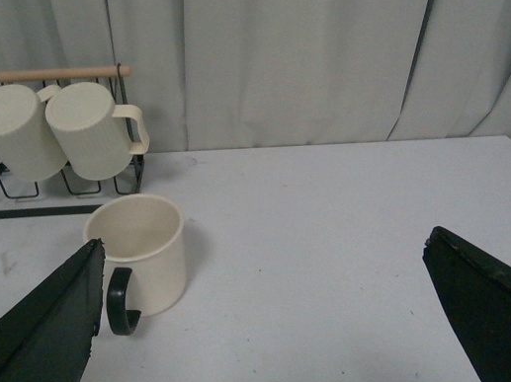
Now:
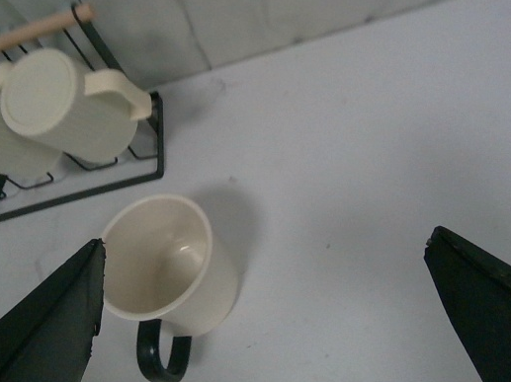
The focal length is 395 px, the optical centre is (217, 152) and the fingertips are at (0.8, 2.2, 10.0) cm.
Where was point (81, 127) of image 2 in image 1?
[96, 140]
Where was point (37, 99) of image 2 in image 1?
[76, 109]
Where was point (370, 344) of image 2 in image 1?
[282, 335]
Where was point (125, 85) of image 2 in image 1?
[140, 119]
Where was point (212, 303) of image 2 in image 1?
[170, 280]
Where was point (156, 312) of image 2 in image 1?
[131, 260]
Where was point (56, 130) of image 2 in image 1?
[80, 134]
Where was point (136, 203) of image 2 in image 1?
[126, 197]
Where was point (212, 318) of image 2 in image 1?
[162, 299]
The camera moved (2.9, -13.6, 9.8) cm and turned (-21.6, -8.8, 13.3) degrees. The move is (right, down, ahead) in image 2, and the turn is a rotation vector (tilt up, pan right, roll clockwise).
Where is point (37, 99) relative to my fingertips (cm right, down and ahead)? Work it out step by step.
Match in image 1: (76, 109)
Lens distortion: small
Corrected for the turn = (76, 109) rotated by (21.6, 8.8, -13.3) degrees = (106, -18)
Parallax in y = -18 - 99 = -117 px
Pixels from centre = -18 - 152 = -170 px
Depth = (focal length * move down - pixels from centre * move ahead) / parallax = (395 * (-13.6) - (-170) * 9.8) / (-117) = (-5372 - (-1666)) / (-117) = -3706 / (-117) = 31.7 cm
Right of the camera = (x - centre x) * depth / focal length = (37 - 217) * 31.7 / 395 = -14.4 cm
Down from the camera = (y - centre y) * depth / focal length = (99 - 152) * 31.7 / 395 = -4.3 cm
Offset = (right, down, depth) - fingertips = (-14.4, -4.3, 31.7) - (0.8, 2.2, 10.0) = (-15.2, -6.5, 21.7) cm
Between the fingers? no
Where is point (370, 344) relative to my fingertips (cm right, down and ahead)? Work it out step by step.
Match in image 1: (282, 335)
Lens distortion: small
Corrected for the turn = (282, 335) rotated by (21.6, 8.8, -13.3) degrees = (360, 154)
Parallax in y = 154 - 344 = -190 px
Pixels from centre = 154 - 152 = 2 px
Depth = (focal length * move down - pixels from centre * move ahead) / parallax = (395 * (-13.6) - 2 * 9.8) / (-190) = (-5372 - 19.6) / (-190) = -5391.6 / (-190) = 28.4 cm
Right of the camera ≈ 11.1 cm
Down from the camera ≈ 14.0 cm
Offset = (right, down, depth) - fingertips = (11.1, 14.0, 28.4) - (0.8, 2.2, 10.0) = (10.3, 11.8, 18.4) cm
Between the fingers? no
